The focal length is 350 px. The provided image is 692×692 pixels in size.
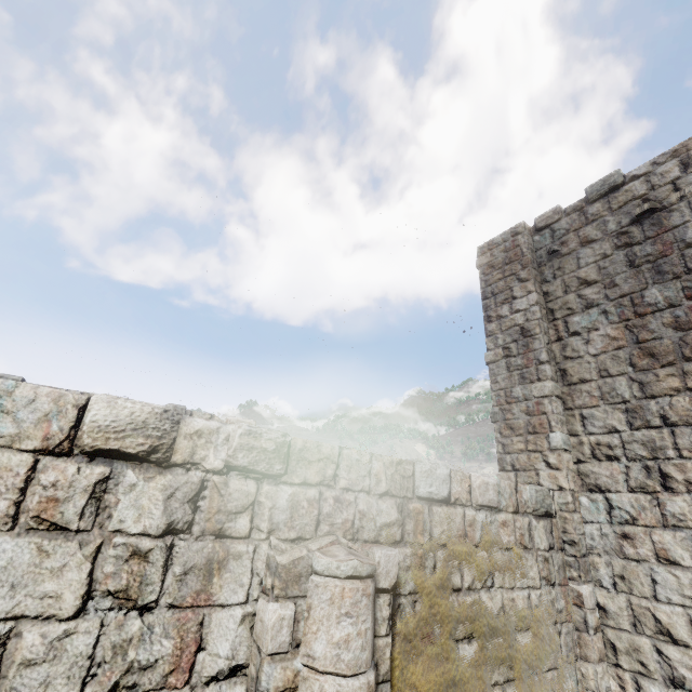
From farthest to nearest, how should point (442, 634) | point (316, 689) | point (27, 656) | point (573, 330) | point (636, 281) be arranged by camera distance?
point (573, 330) > point (636, 281) > point (442, 634) > point (316, 689) > point (27, 656)

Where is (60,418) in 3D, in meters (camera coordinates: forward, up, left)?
(2.48, -0.52, 2.05)

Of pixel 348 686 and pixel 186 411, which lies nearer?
pixel 348 686

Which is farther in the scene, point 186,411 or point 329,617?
point 186,411

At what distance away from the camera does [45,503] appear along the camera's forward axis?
91.3 inches

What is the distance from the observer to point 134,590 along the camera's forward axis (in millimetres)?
2451

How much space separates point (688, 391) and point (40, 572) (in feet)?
25.7

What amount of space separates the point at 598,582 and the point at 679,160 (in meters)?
7.45

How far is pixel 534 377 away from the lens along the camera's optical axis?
274 inches

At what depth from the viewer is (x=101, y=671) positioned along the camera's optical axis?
224 centimetres

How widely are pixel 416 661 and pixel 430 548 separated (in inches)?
40.6

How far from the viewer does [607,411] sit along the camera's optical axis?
6.07 m

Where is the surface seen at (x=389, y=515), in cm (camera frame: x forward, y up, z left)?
(389, -190, -49)

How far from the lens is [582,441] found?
626cm

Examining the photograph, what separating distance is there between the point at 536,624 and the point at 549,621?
0.39 metres

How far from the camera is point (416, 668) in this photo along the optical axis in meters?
3.52

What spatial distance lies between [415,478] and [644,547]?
3.98 meters

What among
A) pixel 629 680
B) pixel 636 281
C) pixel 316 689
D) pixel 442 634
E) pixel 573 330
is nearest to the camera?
pixel 316 689

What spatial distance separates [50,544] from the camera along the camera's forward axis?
7.47ft

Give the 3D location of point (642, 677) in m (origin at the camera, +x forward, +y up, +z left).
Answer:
(4.82, -4.61, -4.13)

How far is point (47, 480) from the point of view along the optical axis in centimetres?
235

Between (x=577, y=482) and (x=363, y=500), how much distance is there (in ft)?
15.3
